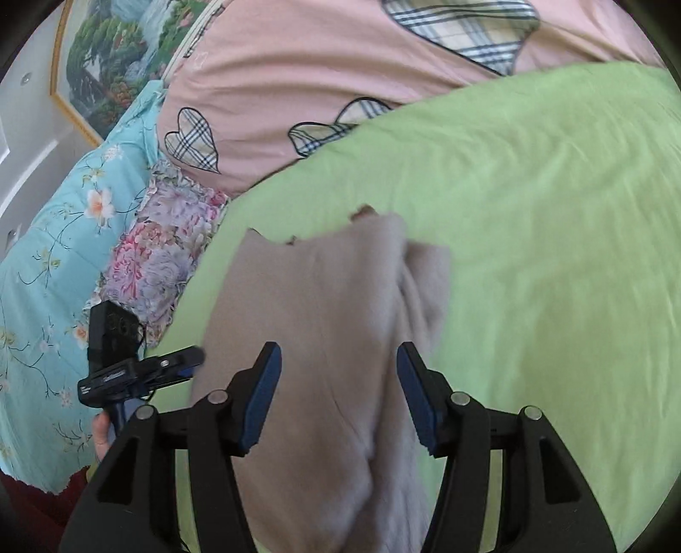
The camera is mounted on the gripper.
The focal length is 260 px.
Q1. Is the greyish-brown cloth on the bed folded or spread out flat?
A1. The greyish-brown cloth is folded.

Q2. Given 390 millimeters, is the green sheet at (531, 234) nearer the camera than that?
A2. Yes.

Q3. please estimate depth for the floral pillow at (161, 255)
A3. 523 millimeters.

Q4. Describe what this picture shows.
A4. A folded greyish-brown cloth lies on a green sheet between two black gripper fingers, with pink heart-patterned fabric and blue floral fabric behind it, another gripper held by a hand at the left, and part of a framed landscape picture at the top left.

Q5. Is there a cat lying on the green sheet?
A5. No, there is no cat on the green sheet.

